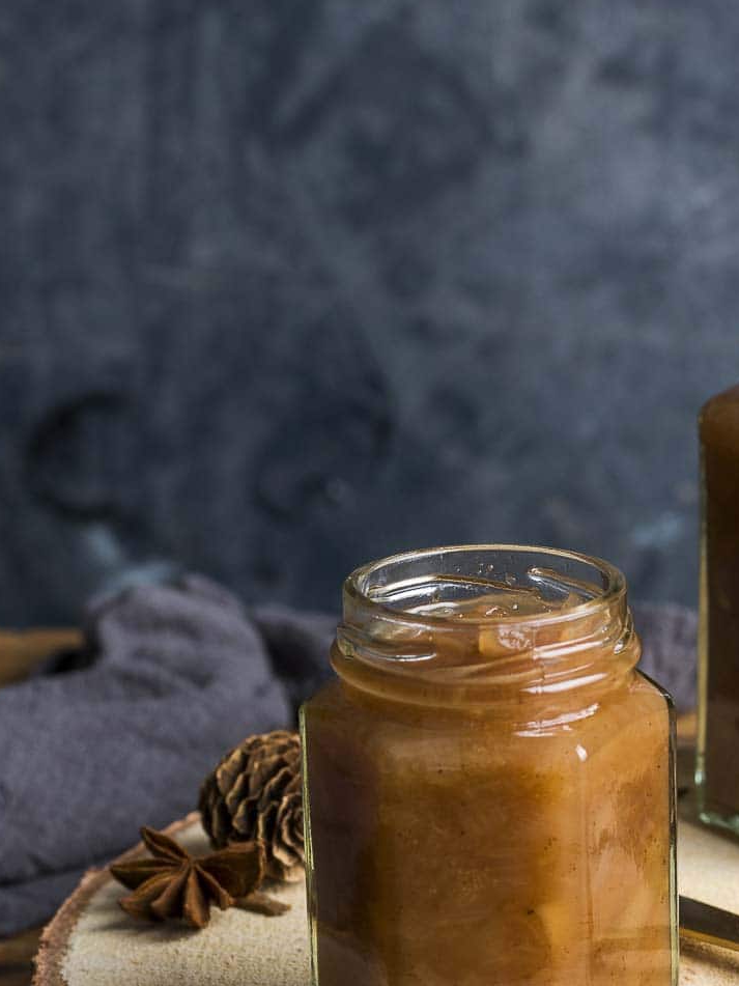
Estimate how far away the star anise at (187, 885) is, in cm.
81.4
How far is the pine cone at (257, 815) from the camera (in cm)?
83.1
